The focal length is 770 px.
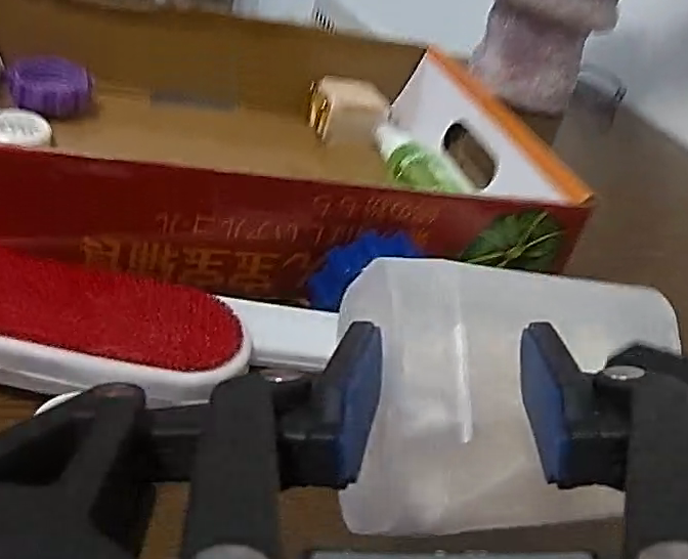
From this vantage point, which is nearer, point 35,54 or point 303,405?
point 303,405

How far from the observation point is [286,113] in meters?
0.517

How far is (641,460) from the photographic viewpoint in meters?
0.082

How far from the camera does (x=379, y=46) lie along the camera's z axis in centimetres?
51.0

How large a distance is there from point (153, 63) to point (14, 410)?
289 millimetres

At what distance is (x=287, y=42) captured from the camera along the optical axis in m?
0.490

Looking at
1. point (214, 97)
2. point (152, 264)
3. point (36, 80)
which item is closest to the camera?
point (152, 264)

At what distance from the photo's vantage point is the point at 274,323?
297 millimetres

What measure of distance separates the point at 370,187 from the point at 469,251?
63 mm

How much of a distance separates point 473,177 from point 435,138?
0.178 ft

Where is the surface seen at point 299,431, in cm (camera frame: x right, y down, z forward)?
(-0.6, 2.1, 10.4)

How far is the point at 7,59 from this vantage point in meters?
0.444

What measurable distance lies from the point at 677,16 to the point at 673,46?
0.113 ft

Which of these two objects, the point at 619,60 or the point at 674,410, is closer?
the point at 674,410

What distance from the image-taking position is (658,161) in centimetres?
67.9

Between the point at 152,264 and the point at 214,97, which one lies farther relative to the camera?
the point at 214,97

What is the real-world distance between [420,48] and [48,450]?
0.473 metres

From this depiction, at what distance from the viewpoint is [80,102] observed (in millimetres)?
430

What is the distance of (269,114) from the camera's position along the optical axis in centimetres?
51.2

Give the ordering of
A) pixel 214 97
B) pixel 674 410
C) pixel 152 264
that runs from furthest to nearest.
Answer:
pixel 214 97 > pixel 152 264 > pixel 674 410

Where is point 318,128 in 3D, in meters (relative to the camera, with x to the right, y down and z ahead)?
(-0.017, -0.100, 0.503)

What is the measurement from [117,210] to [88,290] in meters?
0.033

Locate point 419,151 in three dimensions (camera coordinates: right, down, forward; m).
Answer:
(0.046, -0.078, 0.461)
